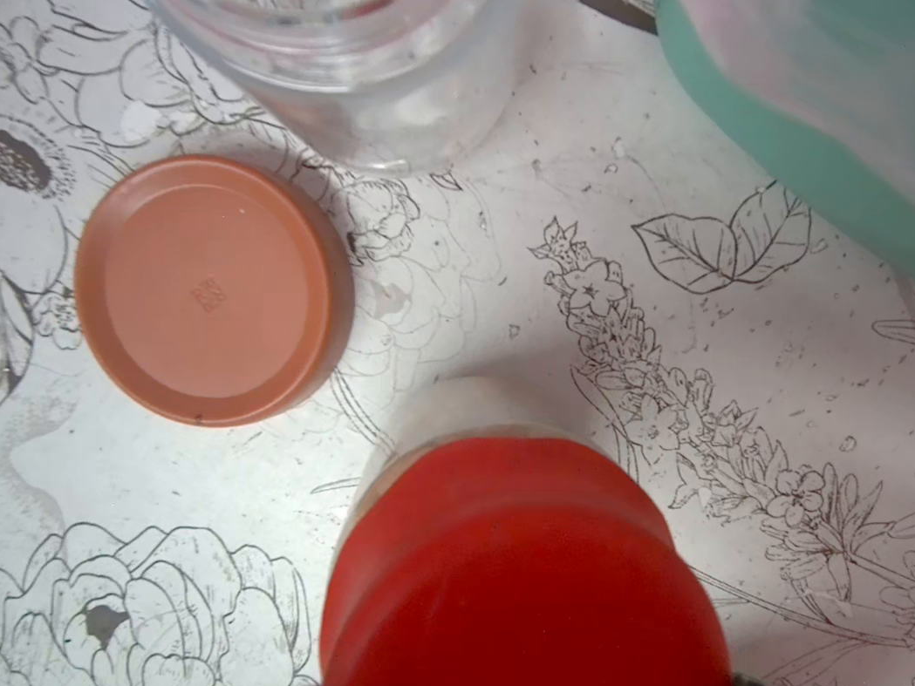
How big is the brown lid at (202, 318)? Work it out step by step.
True span: about 7.9 cm
Edges: (165, 416), (259, 172)
Span in the image = sqrt((259 - 165)^2 + (416 - 172)^2) = 261 px
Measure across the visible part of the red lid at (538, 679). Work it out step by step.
True span: about 6.1 cm
Edges: (324, 679), (729, 679)
Span in the image = 729 - 324 = 405 px
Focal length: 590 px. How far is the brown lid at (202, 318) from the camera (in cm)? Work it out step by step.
Depth = focal length * true span / span in the image = 590 * 7.9 / 261 = 17.9 cm
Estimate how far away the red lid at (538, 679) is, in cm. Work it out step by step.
Depth = focal length * true span / span in the image = 590 * 6.1 / 405 = 8.9 cm
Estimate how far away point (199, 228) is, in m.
0.186
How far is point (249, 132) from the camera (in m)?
0.200
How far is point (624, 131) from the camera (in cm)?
20.7
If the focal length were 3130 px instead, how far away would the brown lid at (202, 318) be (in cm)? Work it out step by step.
Depth = focal length * true span / span in the image = 3130 * 7.9 / 261 = 94.7 cm
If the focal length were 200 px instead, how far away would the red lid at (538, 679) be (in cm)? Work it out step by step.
Depth = focal length * true span / span in the image = 200 * 6.1 / 405 = 3.0 cm
